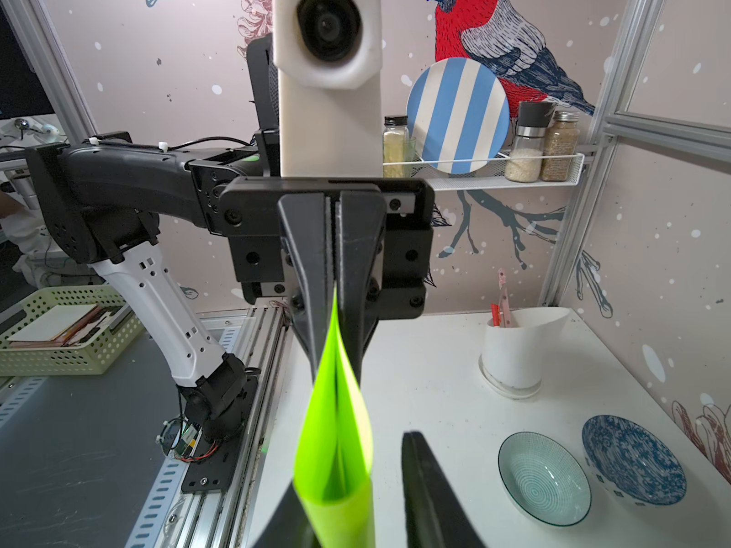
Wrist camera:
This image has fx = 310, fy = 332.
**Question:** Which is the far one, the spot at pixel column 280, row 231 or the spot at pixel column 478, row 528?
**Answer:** spot at pixel column 478, row 528

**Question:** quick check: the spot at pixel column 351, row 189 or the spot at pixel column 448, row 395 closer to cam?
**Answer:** spot at pixel column 351, row 189

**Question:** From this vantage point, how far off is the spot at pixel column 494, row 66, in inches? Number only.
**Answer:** 23.0

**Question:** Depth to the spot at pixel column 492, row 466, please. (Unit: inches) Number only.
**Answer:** 19.0

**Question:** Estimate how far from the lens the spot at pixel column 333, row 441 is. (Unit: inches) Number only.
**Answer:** 2.6

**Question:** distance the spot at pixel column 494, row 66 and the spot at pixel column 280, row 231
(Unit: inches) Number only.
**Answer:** 25.2

